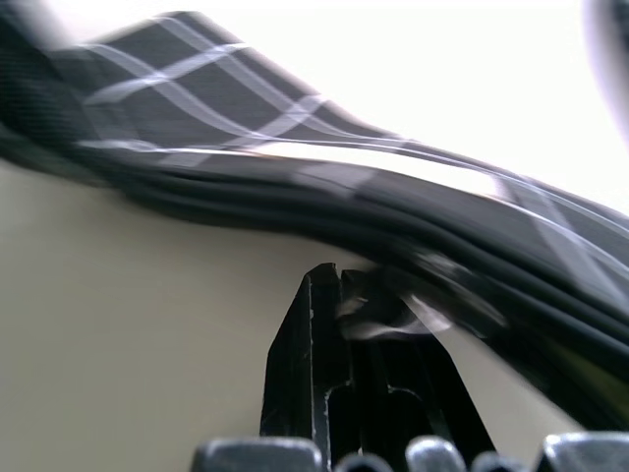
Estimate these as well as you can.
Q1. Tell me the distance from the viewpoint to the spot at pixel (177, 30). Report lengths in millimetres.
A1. Around 144 mm.

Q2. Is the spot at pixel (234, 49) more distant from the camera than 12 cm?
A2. Yep.

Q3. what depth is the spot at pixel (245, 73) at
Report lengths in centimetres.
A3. Around 14.6 cm.

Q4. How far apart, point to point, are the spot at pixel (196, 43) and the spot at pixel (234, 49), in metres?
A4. Around 0.015 m.

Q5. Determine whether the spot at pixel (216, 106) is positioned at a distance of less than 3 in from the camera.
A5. Nope.

